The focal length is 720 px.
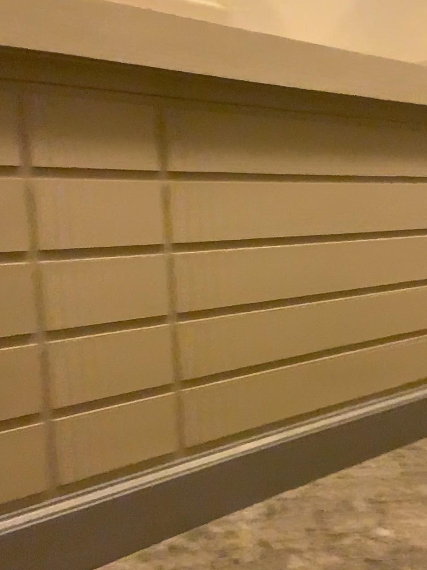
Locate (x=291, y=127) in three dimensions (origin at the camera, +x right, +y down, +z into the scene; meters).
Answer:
(0.39, -0.78, 3.60)

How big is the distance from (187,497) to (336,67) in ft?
7.35

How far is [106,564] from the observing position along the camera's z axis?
2.81 meters

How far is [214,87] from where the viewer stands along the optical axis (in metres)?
3.22

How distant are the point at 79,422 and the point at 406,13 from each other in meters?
3.38

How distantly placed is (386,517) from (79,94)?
2173 millimetres

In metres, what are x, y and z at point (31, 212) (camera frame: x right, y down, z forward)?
(-0.67, -0.26, 2.69)

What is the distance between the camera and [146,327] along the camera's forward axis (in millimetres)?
3055

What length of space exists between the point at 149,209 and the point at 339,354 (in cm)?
146

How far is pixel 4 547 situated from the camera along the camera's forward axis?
259 cm

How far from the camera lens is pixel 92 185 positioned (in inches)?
113

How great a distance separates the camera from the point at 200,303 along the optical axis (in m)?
3.25

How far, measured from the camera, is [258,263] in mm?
3480

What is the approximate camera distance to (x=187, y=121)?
3.16m

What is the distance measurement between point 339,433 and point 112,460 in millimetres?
1401

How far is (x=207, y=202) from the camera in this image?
3.26 m

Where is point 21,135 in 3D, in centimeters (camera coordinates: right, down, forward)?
(-69, -54, 266)
